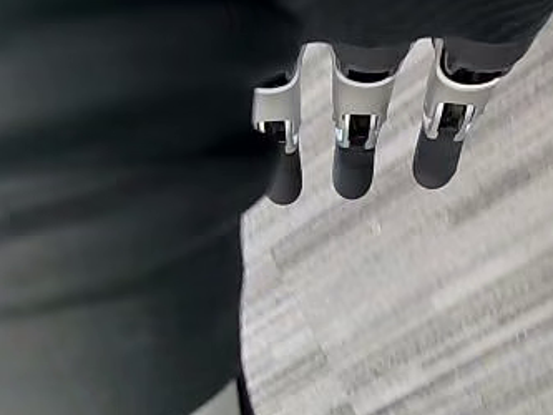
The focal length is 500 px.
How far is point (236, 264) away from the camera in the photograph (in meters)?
0.07

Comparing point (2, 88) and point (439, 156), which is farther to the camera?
point (439, 156)

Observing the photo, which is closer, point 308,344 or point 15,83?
point 15,83

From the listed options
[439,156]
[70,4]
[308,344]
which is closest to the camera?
[70,4]

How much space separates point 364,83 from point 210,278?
0.10 meters

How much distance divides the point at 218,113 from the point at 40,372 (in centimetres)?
3.4

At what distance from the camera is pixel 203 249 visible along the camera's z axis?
58mm

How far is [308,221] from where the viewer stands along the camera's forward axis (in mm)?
657

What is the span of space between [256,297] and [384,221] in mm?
204

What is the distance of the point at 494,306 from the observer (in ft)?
1.79

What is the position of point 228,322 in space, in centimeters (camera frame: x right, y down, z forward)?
(-0.6, 1.5, 6.6)

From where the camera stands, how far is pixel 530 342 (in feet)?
1.73

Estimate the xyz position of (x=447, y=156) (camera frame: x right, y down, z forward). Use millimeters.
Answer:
(63, -18, 180)

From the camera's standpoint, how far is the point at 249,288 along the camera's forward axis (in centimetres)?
68.9

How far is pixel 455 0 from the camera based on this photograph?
0.08 metres

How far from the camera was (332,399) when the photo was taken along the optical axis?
2.029 feet

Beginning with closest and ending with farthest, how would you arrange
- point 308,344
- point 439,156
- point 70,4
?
1. point 70,4
2. point 439,156
3. point 308,344

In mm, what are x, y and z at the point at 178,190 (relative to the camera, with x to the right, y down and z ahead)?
(-10, -2, 53)

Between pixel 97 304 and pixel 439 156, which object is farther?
pixel 439 156

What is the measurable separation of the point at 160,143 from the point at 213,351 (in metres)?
0.03

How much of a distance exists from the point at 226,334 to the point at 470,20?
0.07 meters

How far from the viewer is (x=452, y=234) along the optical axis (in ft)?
1.89

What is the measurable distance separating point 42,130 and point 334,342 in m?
0.61
